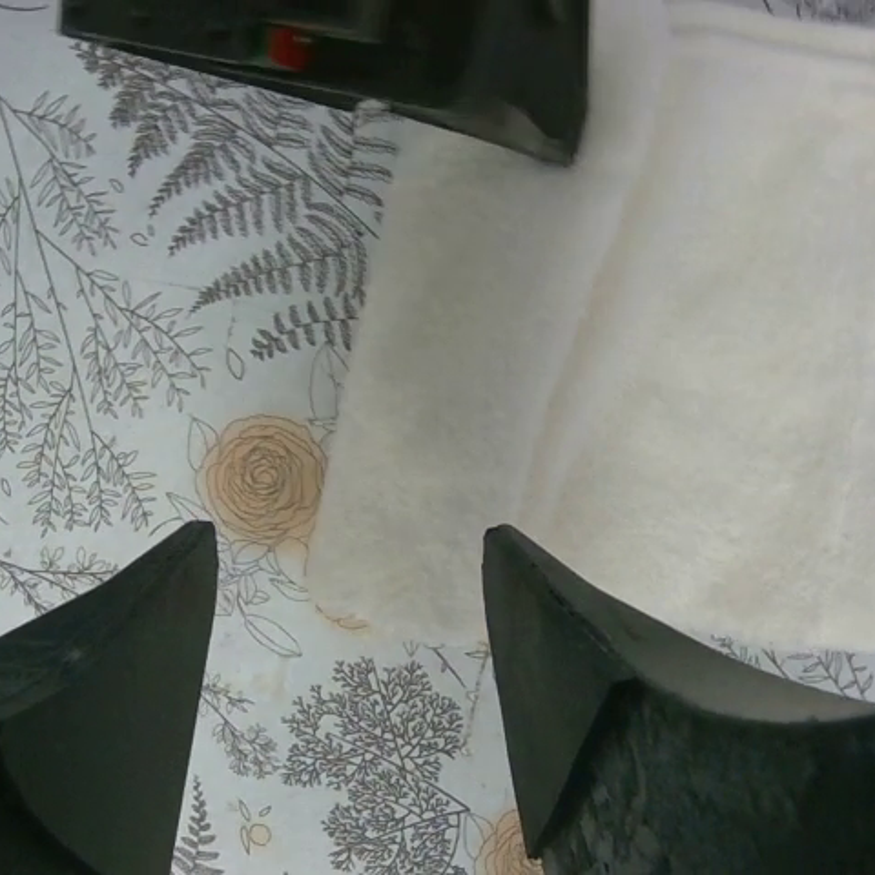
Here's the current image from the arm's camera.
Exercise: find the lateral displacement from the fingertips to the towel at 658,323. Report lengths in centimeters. 8.6 to the right
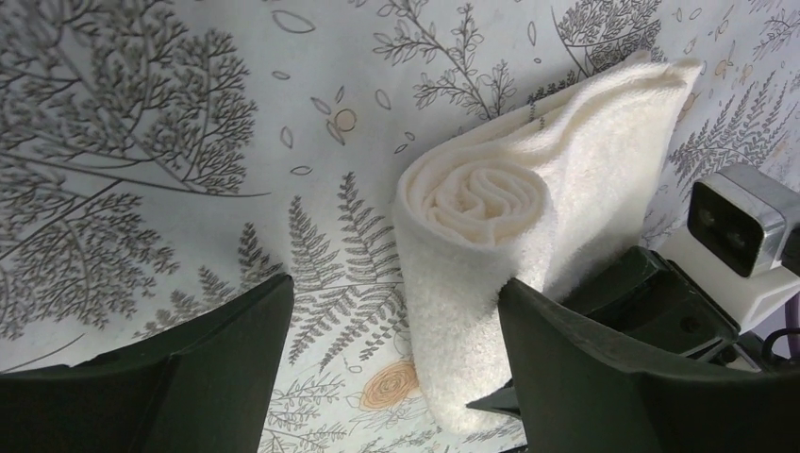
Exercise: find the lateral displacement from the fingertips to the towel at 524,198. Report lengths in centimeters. 4.5 to the right
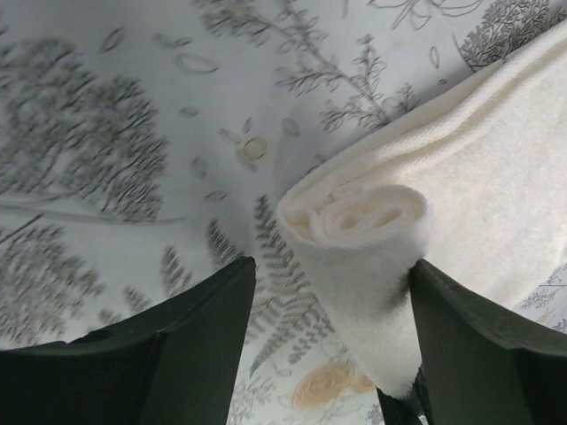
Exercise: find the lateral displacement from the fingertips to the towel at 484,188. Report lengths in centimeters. 7.4 to the right
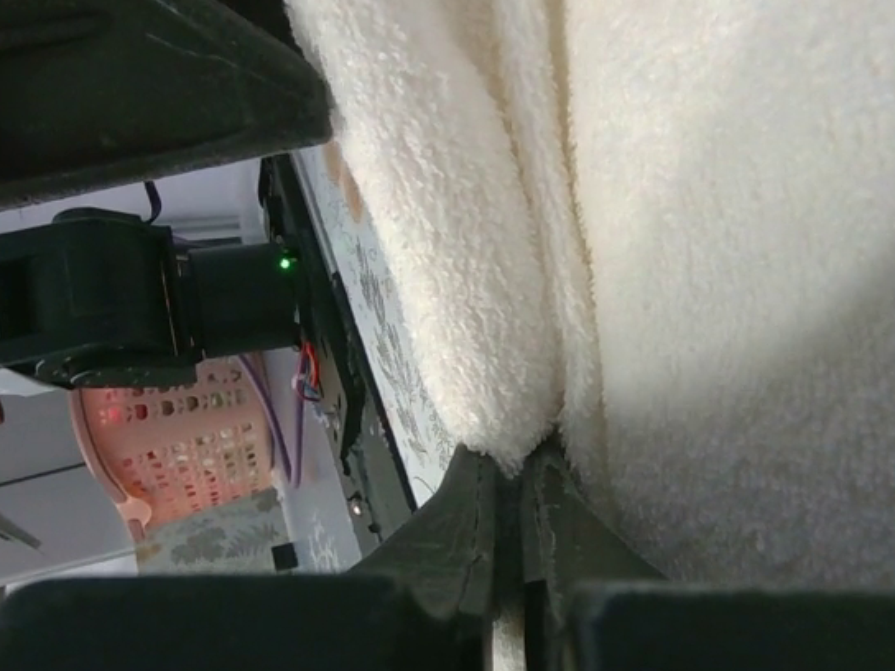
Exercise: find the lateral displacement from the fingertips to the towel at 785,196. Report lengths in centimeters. 3.6 to the right
